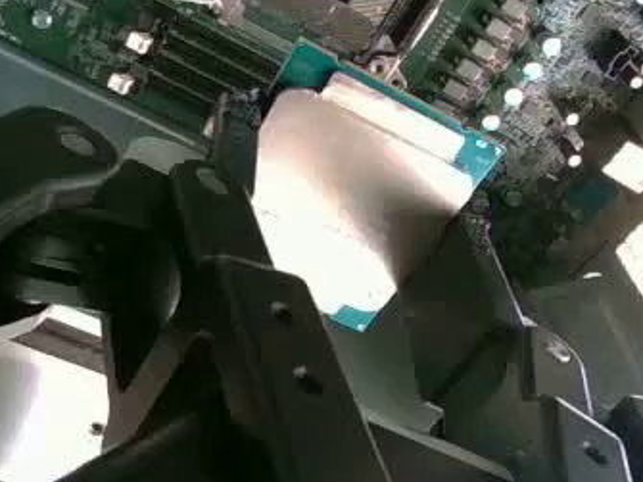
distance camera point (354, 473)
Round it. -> around 3 inches
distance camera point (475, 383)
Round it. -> around 5 inches
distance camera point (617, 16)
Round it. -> around 13 inches
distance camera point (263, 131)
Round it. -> around 6 inches
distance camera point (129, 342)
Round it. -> around 4 inches
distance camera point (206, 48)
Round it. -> around 13 inches
